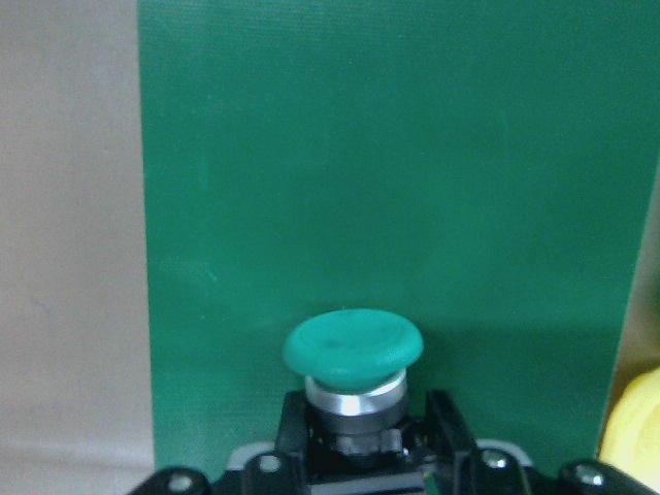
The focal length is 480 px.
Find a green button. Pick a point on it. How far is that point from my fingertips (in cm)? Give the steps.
Where the fingertips would meet: at (368, 423), depth ~ 16.0 cm
Green button: at (349, 350), depth ~ 13.4 cm
Forward = object depth - fingertip depth = 13.4 - 16.0 = -2.6 cm
Right of the fingertips ~ -0.7 cm
Down from the fingertips ~ -3.0 cm
Distance = sqrt(forward**2 + right**2 + down**2) = sqrt((-2.6)**2 + (-0.7)**2 + (-3.0)**2) = 4.0 cm
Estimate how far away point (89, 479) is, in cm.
25.0
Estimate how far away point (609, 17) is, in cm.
12.8
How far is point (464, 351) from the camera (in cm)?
15.2
